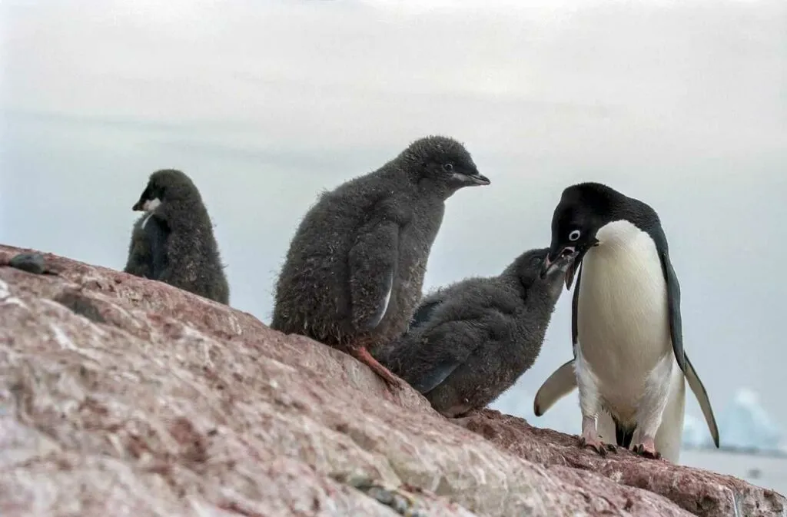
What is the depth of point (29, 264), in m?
5.512
